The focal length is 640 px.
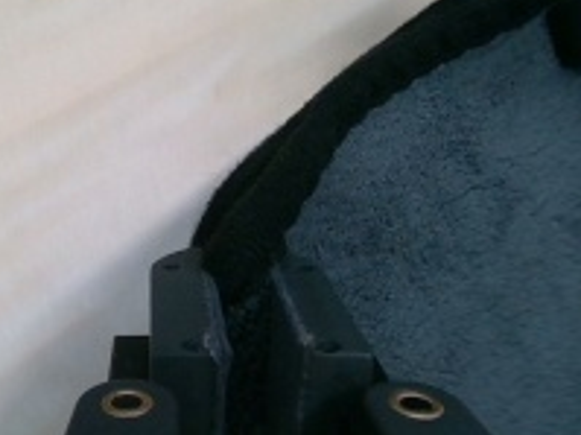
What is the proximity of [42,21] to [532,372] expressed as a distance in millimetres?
177

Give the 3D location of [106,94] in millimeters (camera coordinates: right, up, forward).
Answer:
(-57, 38, 192)

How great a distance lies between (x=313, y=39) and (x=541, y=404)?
0.137 meters

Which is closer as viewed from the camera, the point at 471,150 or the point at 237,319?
the point at 237,319

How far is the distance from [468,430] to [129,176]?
0.430ft

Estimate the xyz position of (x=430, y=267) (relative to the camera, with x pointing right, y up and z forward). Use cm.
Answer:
(3.1, -1.1, 15.0)

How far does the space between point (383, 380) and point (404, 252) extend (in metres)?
0.066

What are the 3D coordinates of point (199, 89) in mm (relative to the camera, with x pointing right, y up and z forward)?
(-29, 41, 203)

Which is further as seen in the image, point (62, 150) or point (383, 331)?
point (62, 150)

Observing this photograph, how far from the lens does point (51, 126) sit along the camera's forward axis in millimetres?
180

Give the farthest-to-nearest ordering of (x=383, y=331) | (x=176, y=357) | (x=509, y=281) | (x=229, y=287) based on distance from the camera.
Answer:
1. (x=509, y=281)
2. (x=383, y=331)
3. (x=229, y=287)
4. (x=176, y=357)

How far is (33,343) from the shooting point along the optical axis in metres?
0.143

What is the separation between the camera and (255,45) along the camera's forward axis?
0.219 meters

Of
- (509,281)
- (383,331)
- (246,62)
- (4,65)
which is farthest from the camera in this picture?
(246,62)

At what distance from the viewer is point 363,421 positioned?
0.234 ft

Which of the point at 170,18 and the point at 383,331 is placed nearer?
the point at 383,331

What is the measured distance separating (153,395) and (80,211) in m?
0.108

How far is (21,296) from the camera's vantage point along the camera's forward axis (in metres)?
0.148

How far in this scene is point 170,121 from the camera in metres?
0.192

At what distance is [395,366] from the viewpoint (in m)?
0.137

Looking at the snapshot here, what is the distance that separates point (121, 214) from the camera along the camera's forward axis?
16.9cm

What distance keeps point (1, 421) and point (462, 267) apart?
0.112 meters

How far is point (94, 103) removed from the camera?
18.9 cm
